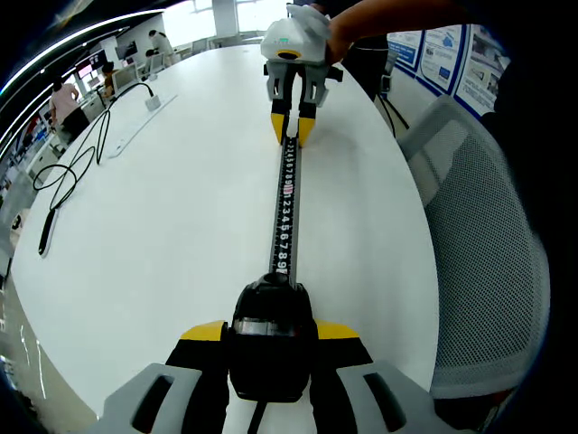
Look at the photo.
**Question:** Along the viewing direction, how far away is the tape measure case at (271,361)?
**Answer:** approx. 73 mm

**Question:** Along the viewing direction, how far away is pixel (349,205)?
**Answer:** approx. 219 mm

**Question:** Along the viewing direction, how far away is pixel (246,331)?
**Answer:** approx. 85 mm

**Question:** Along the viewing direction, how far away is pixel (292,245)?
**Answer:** approx. 193 mm

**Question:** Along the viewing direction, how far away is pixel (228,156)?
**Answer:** approx. 262 mm

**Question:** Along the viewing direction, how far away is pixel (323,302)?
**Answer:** approx. 168 mm

